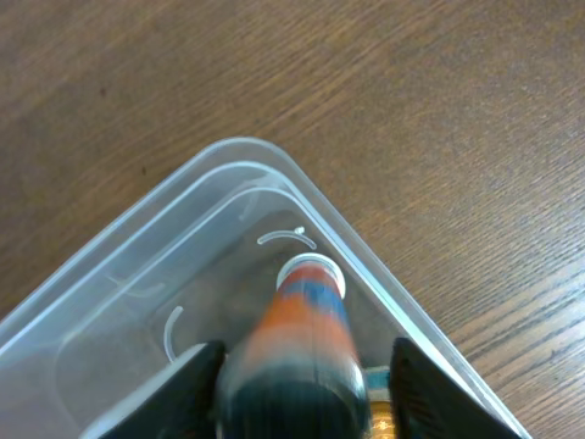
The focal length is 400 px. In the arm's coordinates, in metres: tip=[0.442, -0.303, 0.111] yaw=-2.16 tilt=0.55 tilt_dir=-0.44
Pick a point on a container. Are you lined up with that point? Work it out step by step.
Container: at (163, 287)
Going straight down, the gripper lands at: (308, 360)
Offset right in the picture ~ -0.091 m
Offset up in the picture ~ 0.007 m
Picture right, in the arm's axes = (cos(yaw), sin(yaw)) = (cos(-2.16), sin(-2.16)) = (-0.556, -0.831)
Picture up, in the arm's axes = (-sin(yaw), cos(yaw)) = (0.831, -0.556)
Move = offset right * picture right + offset up * picture up = -0.091 * (-0.556, -0.831) + 0.007 * (0.831, -0.556) = (0.056, 0.072) m
New position = tip + move = (0.442, -0.303) + (0.056, 0.072) = (0.498, -0.231) m
Distance to move = sqrt(0.056**2 + 0.072**2) = 0.091 m
Lined up (within 0.02 m)? 0.091 >= 0.02, so no
